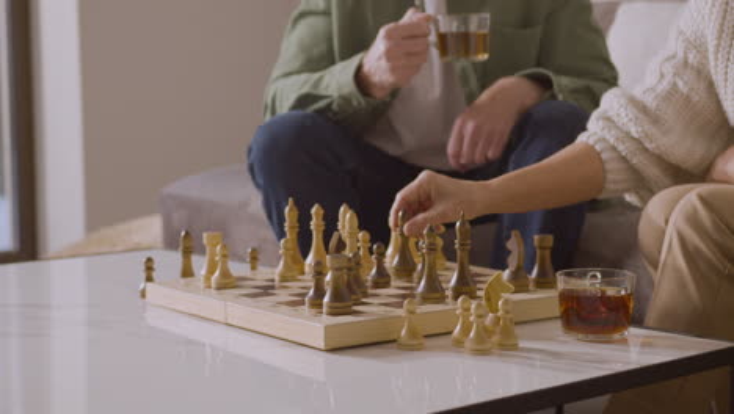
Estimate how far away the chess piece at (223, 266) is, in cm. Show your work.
Opposite edges: (222, 243), (222, 289)
Real span ≈ 5.5 cm
Span in pixels = 289 − 243 = 46 px
Focal length ≈ 1760 px
Distance = focal length × real span ÷ span in pixels = 1760 × 5.5 ÷ 46 = 210.4 cm
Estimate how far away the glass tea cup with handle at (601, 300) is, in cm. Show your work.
Opposite edges: (558, 304), (633, 304)
Real span ≈ 7.8 cm
Span in pixels = 633 − 558 = 75 px
Distance = focal length × real span ÷ span in pixels = 1760 × 7.8 ÷ 75 = 183.0 cm
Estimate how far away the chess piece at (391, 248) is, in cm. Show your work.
Opposite edges: (398, 228), (388, 267)
Real span ≈ 5.1 cm
Span in pixels = √((398 − 388)² + (267 − 228)²) = 40 px
Distance = focal length × real span ÷ span in pixels = 1760 × 5.1 ÷ 40 = 224.4 cm
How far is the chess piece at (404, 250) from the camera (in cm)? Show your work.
Opposite edges: (404, 214), (398, 279)
Real span ≈ 8.0 cm
Span in pixels = √((404 − 398)² + (279 − 214)²) = 65 px
Distance = focal length × real span ÷ span in pixels = 1760 × 8.0 ÷ 65 = 216.6 cm
